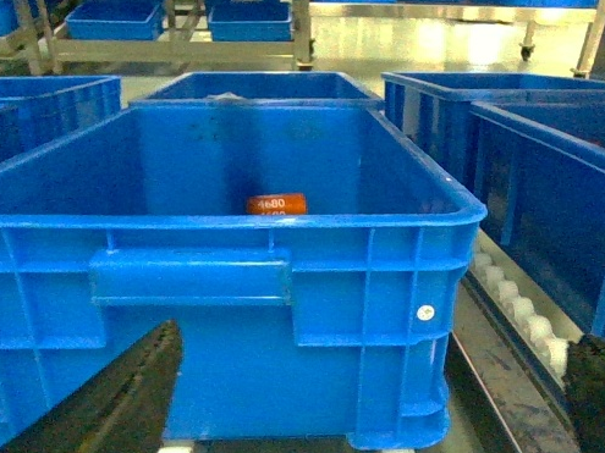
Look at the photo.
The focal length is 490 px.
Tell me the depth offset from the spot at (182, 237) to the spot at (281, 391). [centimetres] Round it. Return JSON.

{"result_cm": 5}

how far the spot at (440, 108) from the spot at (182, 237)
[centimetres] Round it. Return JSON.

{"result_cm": 60}

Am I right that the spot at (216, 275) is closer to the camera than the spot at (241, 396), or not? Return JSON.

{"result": true}

